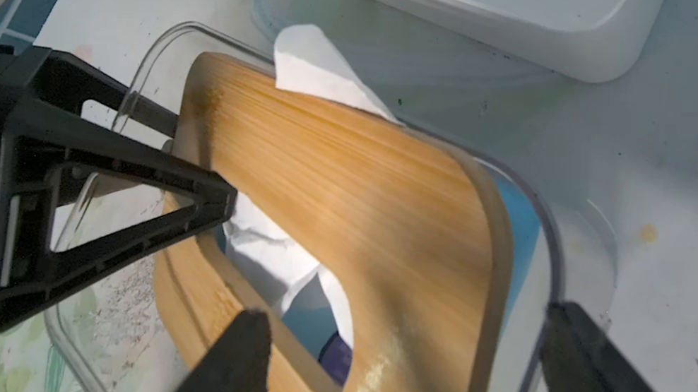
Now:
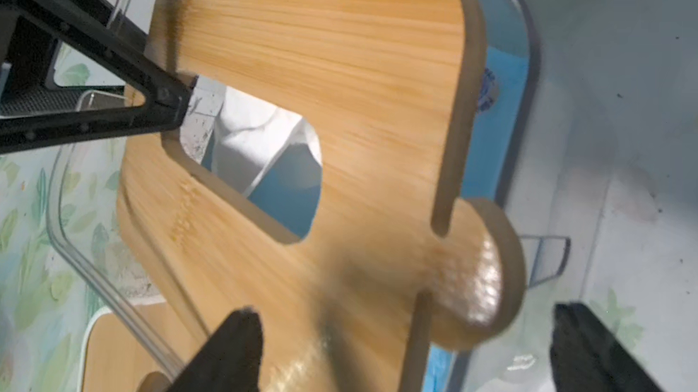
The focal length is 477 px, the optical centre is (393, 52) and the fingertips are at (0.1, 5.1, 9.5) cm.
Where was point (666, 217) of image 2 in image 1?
[615, 326]
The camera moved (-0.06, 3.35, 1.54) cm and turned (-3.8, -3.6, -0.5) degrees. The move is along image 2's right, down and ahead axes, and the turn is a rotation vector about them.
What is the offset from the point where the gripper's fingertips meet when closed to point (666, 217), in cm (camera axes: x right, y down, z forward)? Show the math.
In image 1: (615, 326)
Lens distortion: small, but non-square pixels can throw off triangulation
Estimated depth ≈ 17.1 cm
Right of the camera ≈ 9.8 cm
Down from the camera ≈ 5.5 cm
From the fingertips = (right, down, depth) − fingertips = (9.8, 5.5, 17.1) − (0.1, 5.1, 9.5) = (9.7, 0.4, 7.6) cm
Is that point where the fingertips would close? no
